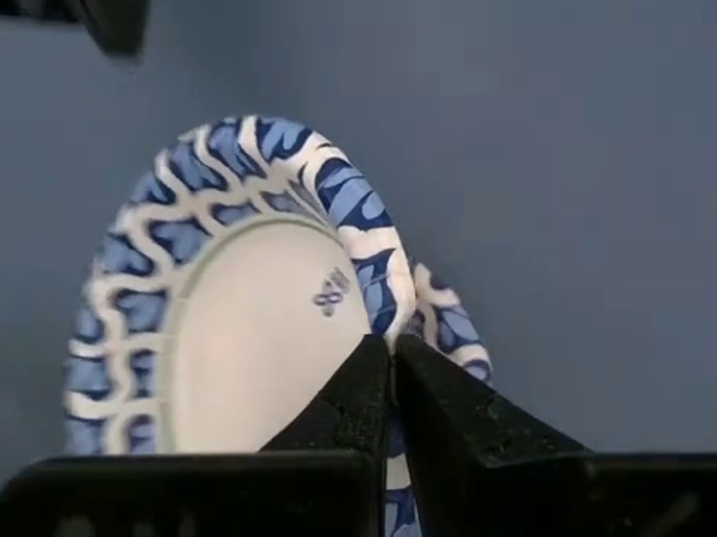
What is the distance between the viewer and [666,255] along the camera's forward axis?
0.874ft

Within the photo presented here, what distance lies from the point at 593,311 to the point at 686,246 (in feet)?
0.212

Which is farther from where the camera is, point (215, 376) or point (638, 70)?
point (638, 70)

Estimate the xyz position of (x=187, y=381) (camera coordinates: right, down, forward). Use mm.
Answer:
(-68, 45, 189)

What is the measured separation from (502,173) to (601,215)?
0.060 metres

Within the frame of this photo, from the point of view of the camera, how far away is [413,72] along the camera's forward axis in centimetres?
32.3

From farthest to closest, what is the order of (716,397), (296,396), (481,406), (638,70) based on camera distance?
1. (638,70)
2. (716,397)
3. (296,396)
4. (481,406)

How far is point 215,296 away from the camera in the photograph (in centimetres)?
18.9

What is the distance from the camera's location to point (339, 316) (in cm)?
16.2

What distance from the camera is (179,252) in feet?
0.619

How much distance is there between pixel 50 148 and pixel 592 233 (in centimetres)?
34.5

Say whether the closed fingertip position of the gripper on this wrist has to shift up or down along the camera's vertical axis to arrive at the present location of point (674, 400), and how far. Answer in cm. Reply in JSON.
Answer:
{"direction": "down", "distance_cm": 4.6}

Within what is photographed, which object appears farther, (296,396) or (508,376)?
(508,376)

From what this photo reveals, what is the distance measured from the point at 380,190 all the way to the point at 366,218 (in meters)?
0.173

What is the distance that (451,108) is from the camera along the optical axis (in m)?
0.311

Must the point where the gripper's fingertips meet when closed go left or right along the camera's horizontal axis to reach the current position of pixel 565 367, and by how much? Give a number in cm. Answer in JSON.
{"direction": "right", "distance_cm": 9.9}

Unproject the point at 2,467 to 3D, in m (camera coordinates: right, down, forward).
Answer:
(-0.194, 0.109, 0.255)

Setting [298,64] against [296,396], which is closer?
[296,396]

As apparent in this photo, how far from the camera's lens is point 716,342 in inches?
9.81

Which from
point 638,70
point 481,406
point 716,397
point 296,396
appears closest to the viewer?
point 481,406

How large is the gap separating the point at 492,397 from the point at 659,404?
0.217m

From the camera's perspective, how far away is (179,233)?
7.32 inches

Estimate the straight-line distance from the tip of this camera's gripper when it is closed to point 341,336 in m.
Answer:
0.052

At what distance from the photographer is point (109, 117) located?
0.321 m

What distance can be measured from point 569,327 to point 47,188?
328 millimetres

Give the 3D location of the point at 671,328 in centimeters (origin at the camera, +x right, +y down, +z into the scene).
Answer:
(16.3, 3.2, 25.3)

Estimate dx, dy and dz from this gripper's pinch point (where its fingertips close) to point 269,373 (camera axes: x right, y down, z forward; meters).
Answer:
(-0.040, 0.018, 0.065)
